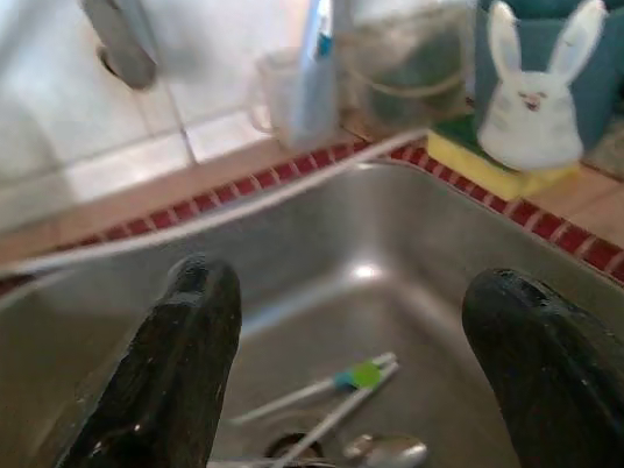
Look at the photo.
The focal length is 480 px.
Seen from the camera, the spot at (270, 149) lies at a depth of 46.0 centimetres.
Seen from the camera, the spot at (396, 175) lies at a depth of 42.8 centimetres.
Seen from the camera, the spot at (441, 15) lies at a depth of 42.0 centimetres.
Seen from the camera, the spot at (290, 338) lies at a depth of 47.2 centimetres.
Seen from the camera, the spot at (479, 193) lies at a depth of 35.2 centimetres.
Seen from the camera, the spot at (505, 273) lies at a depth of 9.8 centimetres.
